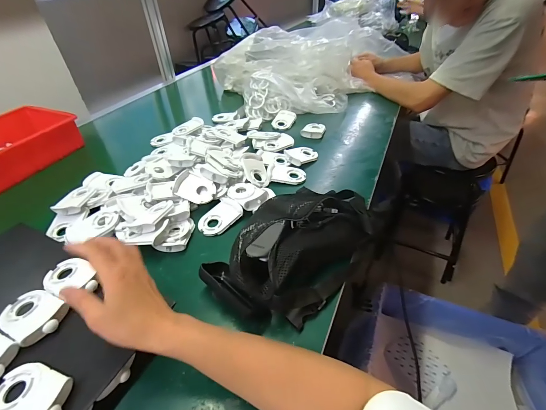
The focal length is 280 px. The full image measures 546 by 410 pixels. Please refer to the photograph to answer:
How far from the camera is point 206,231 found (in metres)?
0.508

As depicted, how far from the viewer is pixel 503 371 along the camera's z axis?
100.8cm

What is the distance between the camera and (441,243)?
1.692 metres

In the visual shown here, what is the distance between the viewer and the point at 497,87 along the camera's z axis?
3.135 ft

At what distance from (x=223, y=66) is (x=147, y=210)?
734mm

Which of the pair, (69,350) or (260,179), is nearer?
(69,350)

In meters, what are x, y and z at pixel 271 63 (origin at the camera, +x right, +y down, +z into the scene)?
(-0.004, -0.508, 1.010)

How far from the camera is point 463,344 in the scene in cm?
101.7

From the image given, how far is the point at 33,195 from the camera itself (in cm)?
69.3

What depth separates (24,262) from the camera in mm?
448

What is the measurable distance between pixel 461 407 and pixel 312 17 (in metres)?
2.743

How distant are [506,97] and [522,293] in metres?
0.643

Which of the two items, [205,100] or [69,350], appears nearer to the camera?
[69,350]

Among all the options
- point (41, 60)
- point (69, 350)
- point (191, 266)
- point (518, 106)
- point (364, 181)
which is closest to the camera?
point (69, 350)

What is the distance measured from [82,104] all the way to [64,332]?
1.232m

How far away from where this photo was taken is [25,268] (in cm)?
44.1

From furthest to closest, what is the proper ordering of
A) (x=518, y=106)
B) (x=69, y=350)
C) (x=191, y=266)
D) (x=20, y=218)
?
(x=518, y=106) > (x=20, y=218) > (x=191, y=266) > (x=69, y=350)

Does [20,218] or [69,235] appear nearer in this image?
[69,235]

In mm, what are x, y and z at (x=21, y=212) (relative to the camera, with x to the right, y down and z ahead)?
(-608, 17, 682)

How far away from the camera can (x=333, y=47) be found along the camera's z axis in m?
1.007

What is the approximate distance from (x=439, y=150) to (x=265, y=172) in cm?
78.9

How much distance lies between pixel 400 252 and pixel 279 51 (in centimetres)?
118.9

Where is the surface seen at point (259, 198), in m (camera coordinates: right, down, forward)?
(-0.025, -0.013, 0.535)
